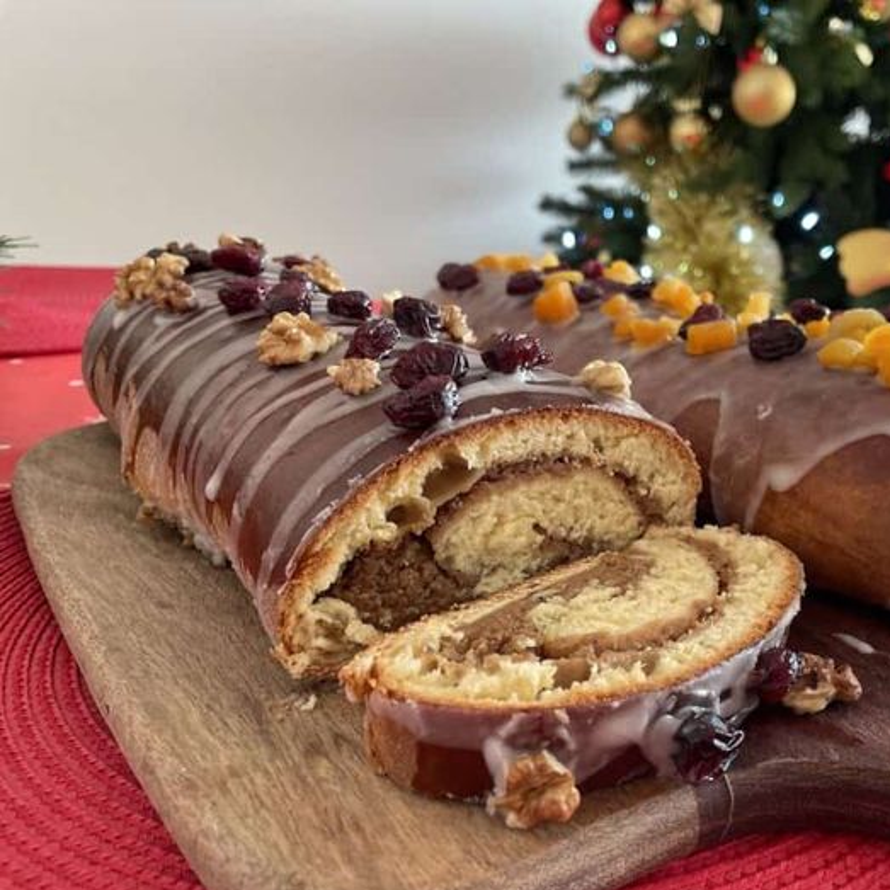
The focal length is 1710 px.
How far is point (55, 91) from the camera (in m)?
0.94
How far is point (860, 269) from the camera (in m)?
0.77
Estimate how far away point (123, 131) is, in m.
0.98
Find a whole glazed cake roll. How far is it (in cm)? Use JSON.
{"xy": [850, 439], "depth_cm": 47.3}
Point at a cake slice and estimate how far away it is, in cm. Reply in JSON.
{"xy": [591, 676], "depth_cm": 39.4}
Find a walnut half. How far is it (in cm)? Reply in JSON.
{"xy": [535, 792], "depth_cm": 37.2}
